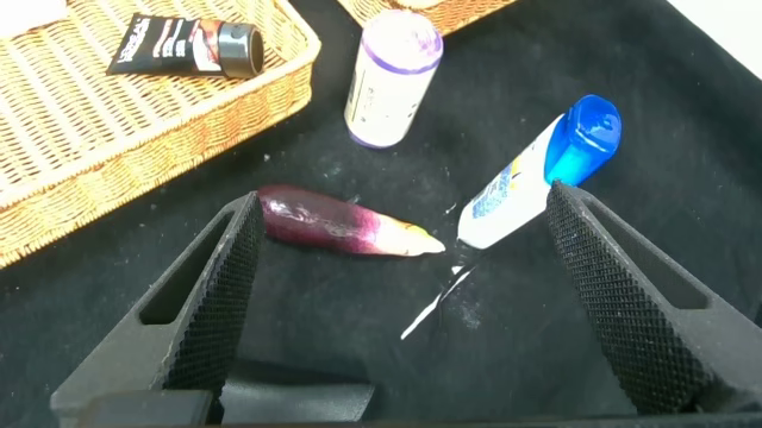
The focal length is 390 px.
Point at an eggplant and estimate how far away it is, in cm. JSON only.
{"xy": [311, 219], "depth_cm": 30.2}
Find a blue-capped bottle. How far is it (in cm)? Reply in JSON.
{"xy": [575, 144], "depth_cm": 22.8}
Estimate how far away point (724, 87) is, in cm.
56.4
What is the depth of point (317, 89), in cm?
39.9
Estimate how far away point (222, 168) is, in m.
0.34
